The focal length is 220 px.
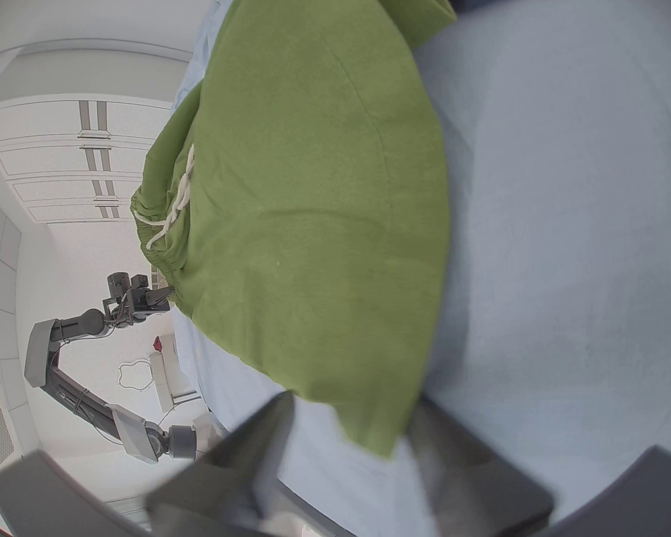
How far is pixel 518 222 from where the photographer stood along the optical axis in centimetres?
4.9

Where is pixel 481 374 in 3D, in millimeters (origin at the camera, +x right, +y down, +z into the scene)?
(47, 34, 59)

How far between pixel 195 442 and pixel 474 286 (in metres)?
0.617

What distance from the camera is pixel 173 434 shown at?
1.197 feet

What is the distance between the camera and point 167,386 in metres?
2.385

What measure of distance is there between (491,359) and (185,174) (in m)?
0.307

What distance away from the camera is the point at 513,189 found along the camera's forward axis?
0.049 m

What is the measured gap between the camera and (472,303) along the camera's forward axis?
6.1 centimetres

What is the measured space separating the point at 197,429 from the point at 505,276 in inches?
25.01

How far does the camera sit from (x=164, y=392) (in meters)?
2.236

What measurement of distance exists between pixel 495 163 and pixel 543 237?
2.5 centimetres

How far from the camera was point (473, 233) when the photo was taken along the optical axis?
0.197 feet

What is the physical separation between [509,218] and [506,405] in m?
0.057

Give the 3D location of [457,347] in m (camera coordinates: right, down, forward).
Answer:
(0.041, 0.026, 0.067)

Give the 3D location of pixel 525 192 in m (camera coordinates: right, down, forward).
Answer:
(0.051, -0.021, 0.047)

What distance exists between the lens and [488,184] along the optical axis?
54mm

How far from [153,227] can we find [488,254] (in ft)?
1.389

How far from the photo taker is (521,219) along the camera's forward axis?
0.159ft
